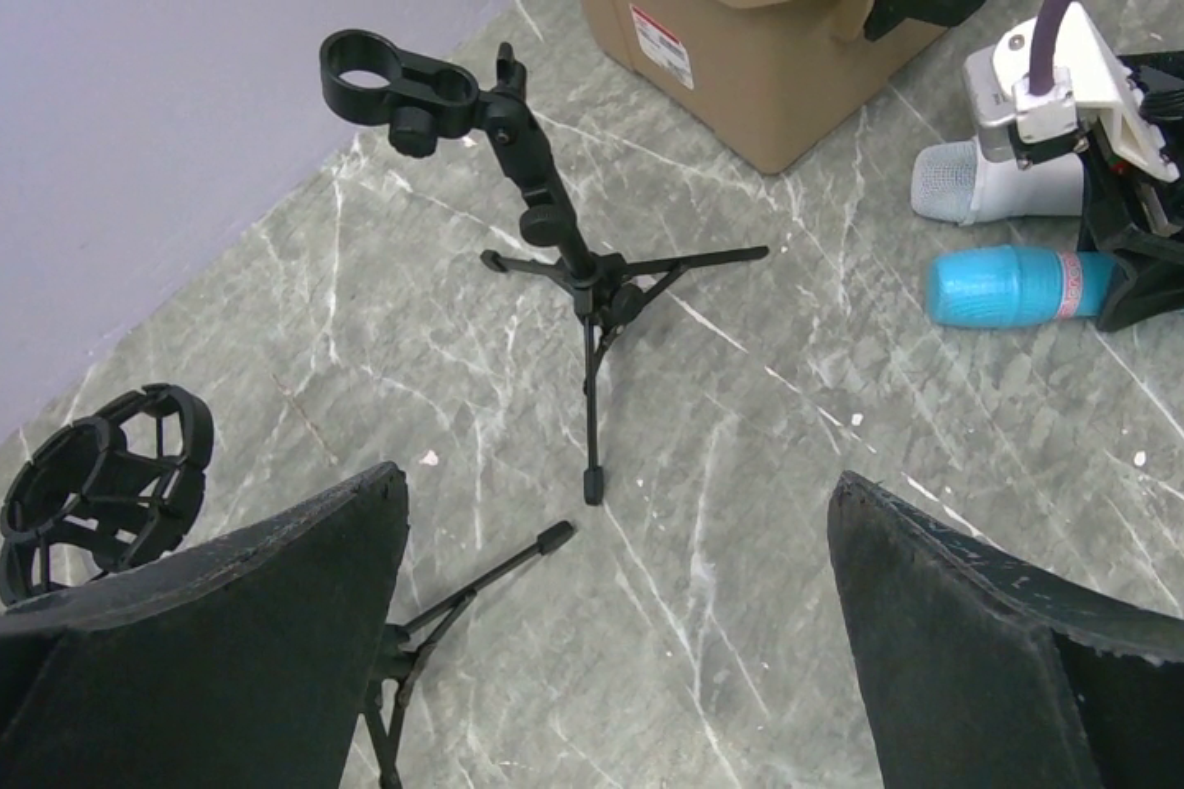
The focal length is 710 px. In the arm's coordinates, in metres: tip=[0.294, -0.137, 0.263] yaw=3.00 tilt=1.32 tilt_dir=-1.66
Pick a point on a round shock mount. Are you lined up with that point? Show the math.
Round shock mount: pixel (106, 485)
Going straight down, the gripper lands at: (735, 629)
Gap right in the image ≈ -0.208 m
Gap up in the image ≈ 0.031 m
Image right, in the arm's axes = (cos(yaw), sin(yaw)) = (cos(3.00), sin(3.00)) = (-0.990, 0.141)
Image up, in the arm's axes = (-sin(yaw), cos(yaw)) = (-0.141, -0.990)
Move = gap right × image right + gap up × image up = -0.208 × (-0.990, 0.141) + 0.031 × (-0.141, -0.990) = (0.202, -0.060) m
Target = tip + move = (0.294, -0.137) + (0.202, -0.060) = (0.496, -0.197) m
Length of the move = √(0.202² + (-0.060)²) = 0.211 m
Lined up (within 0.02 m)? 0.211 ≥ 0.02, so no
